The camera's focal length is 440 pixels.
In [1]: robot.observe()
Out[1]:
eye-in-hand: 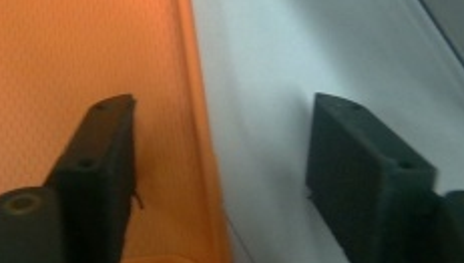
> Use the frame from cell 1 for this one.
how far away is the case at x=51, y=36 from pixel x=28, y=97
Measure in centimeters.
1.7 centimetres
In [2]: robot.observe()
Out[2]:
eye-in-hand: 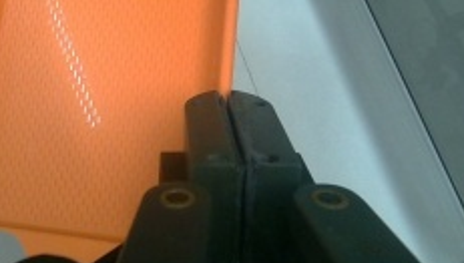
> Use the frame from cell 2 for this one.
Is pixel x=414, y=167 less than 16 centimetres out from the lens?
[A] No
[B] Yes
A
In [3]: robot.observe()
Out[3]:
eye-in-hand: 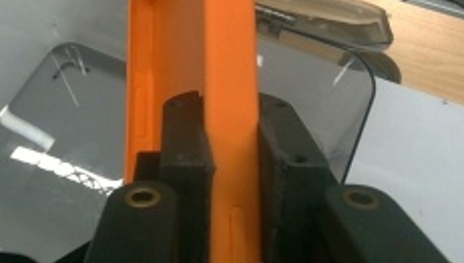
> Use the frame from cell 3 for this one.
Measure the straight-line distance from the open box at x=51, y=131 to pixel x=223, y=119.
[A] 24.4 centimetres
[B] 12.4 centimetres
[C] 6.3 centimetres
A
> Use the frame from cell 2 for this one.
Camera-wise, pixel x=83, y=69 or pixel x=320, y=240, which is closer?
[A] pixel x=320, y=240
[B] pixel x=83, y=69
A
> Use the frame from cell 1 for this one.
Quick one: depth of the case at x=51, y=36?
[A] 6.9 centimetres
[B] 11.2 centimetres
B
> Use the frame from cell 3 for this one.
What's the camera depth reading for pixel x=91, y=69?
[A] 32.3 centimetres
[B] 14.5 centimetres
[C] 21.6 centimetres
A
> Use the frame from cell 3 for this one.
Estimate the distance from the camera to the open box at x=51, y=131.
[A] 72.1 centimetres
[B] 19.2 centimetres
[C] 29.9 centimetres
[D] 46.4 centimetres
C
